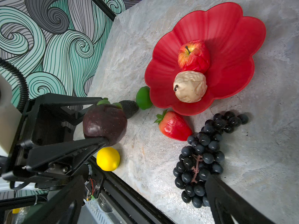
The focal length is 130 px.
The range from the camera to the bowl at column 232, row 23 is 0.266 m.
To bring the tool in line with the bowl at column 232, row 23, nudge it right.
